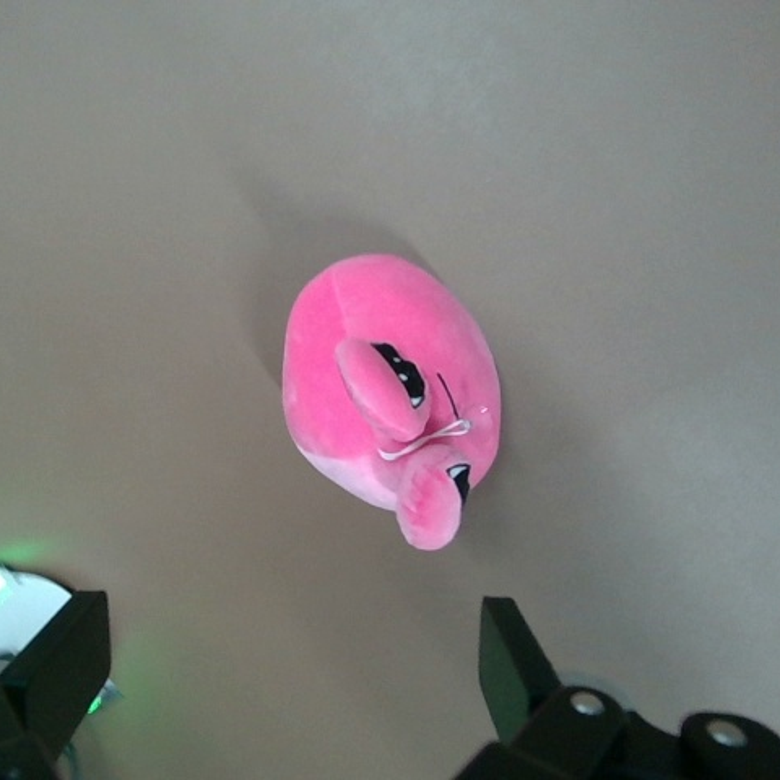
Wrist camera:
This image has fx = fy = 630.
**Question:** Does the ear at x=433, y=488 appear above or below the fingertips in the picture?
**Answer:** Above.

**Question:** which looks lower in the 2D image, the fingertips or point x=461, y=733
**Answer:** Point x=461, y=733.

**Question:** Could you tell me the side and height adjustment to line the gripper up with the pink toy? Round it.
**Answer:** 4 centimeters right and 6 centimeters up.

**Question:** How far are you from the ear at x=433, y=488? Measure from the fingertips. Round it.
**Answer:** 19 centimeters.

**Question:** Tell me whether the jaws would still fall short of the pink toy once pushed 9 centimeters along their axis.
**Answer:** Yes.

